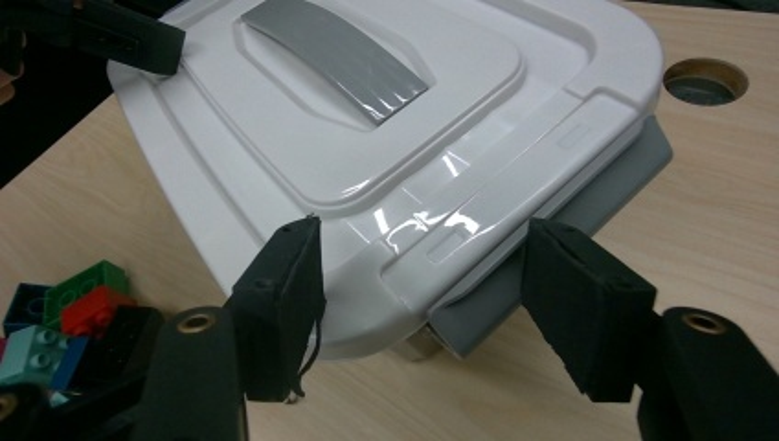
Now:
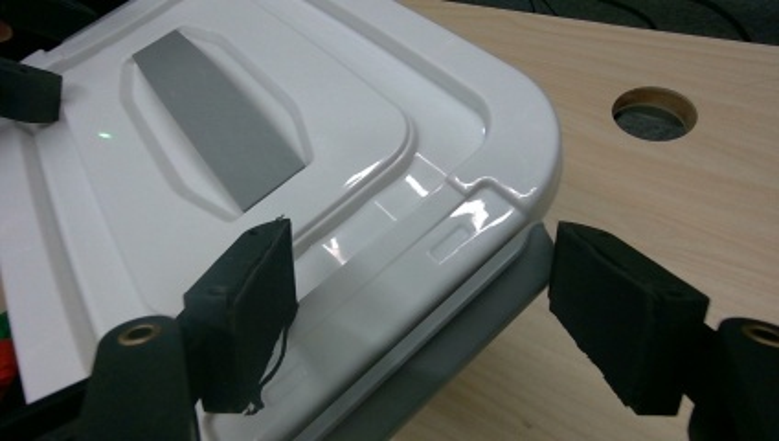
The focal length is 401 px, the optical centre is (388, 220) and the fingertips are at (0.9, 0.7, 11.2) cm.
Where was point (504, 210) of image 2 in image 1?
[618, 109]
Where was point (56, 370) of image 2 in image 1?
[232, 251]
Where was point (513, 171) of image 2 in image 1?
[624, 79]
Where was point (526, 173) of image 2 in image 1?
[636, 79]
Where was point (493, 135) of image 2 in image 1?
[600, 55]
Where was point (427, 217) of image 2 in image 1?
[550, 117]
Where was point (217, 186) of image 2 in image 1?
[348, 109]
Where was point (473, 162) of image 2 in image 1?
[584, 76]
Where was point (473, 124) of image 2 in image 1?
[577, 51]
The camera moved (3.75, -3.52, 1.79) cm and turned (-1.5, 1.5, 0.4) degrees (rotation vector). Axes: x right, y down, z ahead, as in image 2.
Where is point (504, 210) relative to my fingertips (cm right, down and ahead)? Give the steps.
Match in image 1: (618, 109)
Lens distortion: small
Without the rotation = (618, 109) rotated by (1.5, -1.5, -0.4) degrees = (605, 98)
Parallax in y = 98 - 210 = -112 px
Pixels from centre = 98 - 220 = -122 px
Depth = (focal length * move down - pixels from centre * move ahead) / parallax = (401 * (-3.52) - (-122) * 1.79) / (-112) = (-1411.52 - (-218.38)) / (-112) = -1193.14 / (-112) = 10.7 cm
Right of the camera = (x - centre x) * depth / focal length = (504 - 388) * 10.7 / 401 = 3.1 cm
Down from the camera = (y - centre y) * depth / focal length = (210 - 220) * 10.7 / 401 = -0.3 cm
Offset = (right, down, depth) - fingertips = (3.1, -0.3, 10.7) - (0.9, 0.7, 11.2) = (2.2, -1.0, -0.5) cm
Between the fingers? maybe
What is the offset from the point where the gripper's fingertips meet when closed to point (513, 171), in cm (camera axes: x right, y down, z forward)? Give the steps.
Match in image 1: (624, 79)
Lens distortion: small
Without the rotation = (624, 79) rotated by (1.5, -1.5, -0.4) degrees = (611, 68)
Parallax in y = 68 - 171 = -103 px
Pixels from centre = 68 - 220 = -152 px
Depth = (focal length * move down - pixels from centre * move ahead) / parallax = (401 * (-3.52) - (-152) * 1.79) / (-103) = (-1411.52 - (-272.08)) / (-103) = -1139.44 / (-103) = 11.1 cm
Right of the camera = (x - centre x) * depth / focal length = (513 - 388) * 11.1 / 401 = 3.5 cm
Down from the camera = (y - centre y) * depth / focal length = (171 - 220) * 11.1 / 401 = -1.4 cm
Offset = (right, down, depth) - fingertips = (3.5, -1.4, 11.1) - (0.9, 0.7, 11.2) = (2.6, -2.1, -0.1) cm
Between the fingers? no
